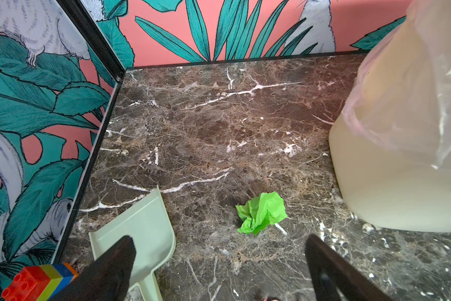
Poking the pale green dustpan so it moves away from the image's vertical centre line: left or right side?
right
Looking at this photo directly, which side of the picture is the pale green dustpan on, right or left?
left
